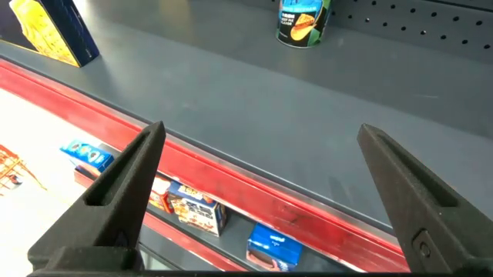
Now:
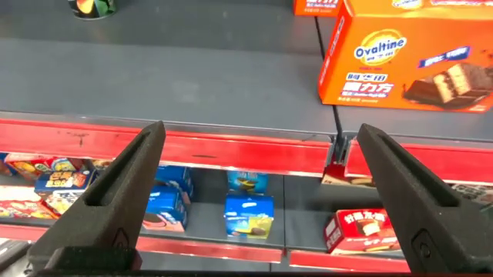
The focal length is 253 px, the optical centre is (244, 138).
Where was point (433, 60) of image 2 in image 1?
out of view
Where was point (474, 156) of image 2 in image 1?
out of view
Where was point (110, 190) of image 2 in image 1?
on the gripper
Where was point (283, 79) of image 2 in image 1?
out of view
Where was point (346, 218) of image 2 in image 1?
out of view
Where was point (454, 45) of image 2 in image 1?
out of view
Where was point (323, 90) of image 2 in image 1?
out of view
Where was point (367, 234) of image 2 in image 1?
out of view
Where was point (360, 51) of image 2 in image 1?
out of view
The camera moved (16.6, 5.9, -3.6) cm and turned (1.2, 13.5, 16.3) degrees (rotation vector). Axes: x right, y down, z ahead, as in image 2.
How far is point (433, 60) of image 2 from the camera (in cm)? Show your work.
Match in image 1: out of view, so can't triangulate
Depth ≈ 19.7 cm
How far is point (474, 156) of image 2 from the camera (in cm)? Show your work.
Match in image 1: out of view, so can't triangulate
Depth ≈ 21.2 cm
